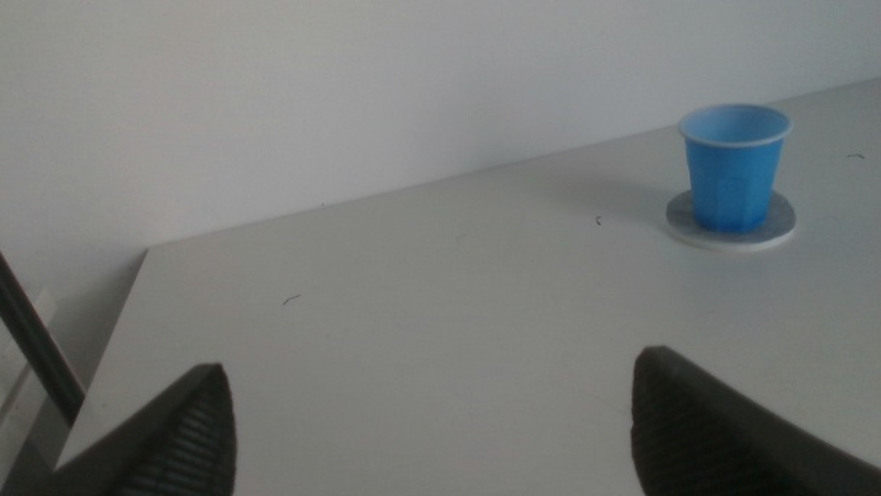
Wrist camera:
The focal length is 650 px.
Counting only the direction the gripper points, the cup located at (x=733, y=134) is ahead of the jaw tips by 38 centimetres.
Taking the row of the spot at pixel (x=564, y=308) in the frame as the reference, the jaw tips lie below it.
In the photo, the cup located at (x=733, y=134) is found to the right of the gripper.
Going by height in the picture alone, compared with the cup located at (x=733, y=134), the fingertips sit lower.
